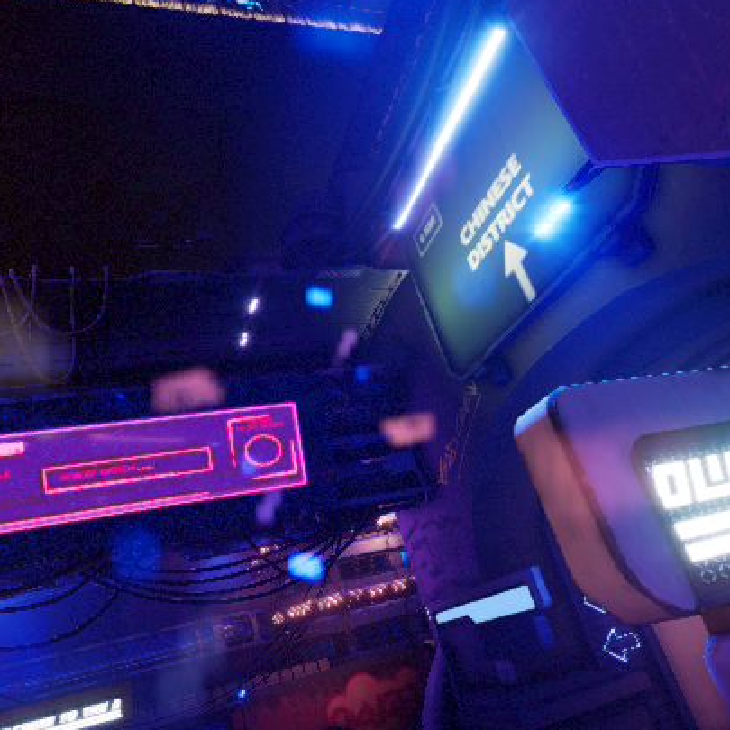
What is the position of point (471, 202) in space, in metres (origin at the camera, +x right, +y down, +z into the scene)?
(2.75, -4.25, 16.12)

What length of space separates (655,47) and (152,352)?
13740 millimetres

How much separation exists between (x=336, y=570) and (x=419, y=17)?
4053 centimetres

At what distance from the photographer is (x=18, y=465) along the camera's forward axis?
14577mm

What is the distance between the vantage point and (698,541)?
86.7 inches

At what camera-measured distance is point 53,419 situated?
598 inches

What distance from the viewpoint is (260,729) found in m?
32.7

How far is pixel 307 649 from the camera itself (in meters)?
38.2

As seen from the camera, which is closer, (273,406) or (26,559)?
(26,559)

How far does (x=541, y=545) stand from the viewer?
62.5ft

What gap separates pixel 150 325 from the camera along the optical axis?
15189 millimetres

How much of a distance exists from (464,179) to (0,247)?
228ft

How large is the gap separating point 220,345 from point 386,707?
3012cm

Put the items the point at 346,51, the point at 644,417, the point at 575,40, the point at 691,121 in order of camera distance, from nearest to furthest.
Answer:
the point at 644,417
the point at 691,121
the point at 575,40
the point at 346,51

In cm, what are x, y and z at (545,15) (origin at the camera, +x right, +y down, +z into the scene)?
(205, -403, 731)

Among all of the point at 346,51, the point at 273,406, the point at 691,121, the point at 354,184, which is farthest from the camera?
the point at 346,51

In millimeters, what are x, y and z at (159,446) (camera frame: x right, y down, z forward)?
(-6012, 2384, 16168)

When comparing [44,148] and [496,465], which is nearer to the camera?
[496,465]

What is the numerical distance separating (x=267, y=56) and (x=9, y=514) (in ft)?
243

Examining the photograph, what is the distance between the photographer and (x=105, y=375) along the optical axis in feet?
53.4

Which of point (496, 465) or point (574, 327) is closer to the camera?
point (574, 327)

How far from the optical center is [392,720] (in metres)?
35.5

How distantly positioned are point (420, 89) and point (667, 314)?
840 centimetres
